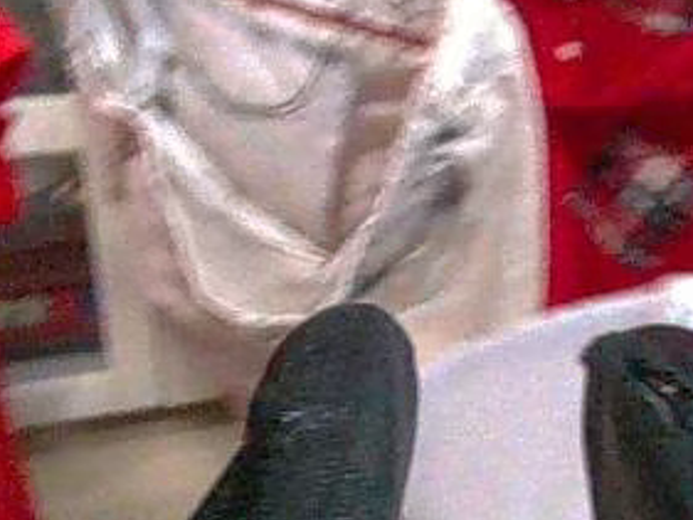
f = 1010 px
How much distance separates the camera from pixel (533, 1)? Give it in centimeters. 66.5 cm
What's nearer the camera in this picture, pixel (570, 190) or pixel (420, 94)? Pixel (420, 94)
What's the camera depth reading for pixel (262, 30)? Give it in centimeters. 62.3 cm
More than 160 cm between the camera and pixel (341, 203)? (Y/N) N
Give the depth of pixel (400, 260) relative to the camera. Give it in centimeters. 61.5 cm
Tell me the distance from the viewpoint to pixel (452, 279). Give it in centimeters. 62.7 cm
